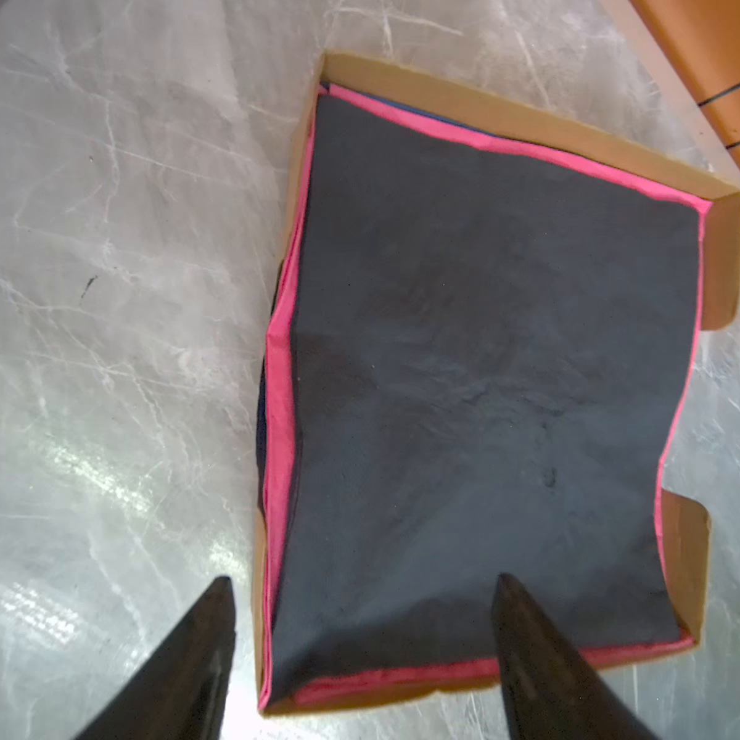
[request] Is the cardboard box @ (510,119) less than 10 in from the gripper's fingertips? (Y/N)
[reply] Y.
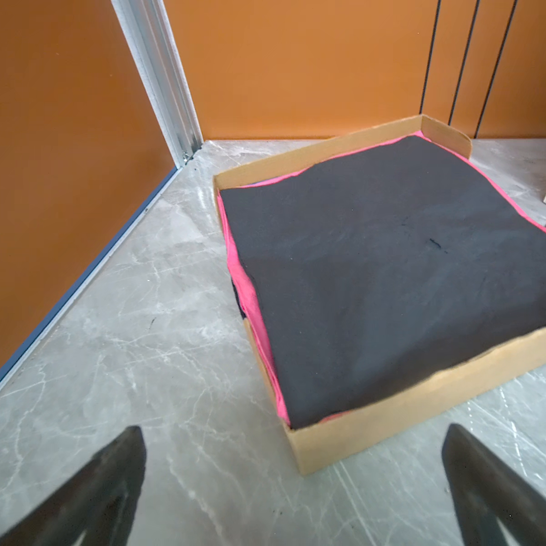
[request] Is the cardboard box @ (334,438) less than 0.7 in from the gripper's fingertips? (Y/N)
[reply] N.
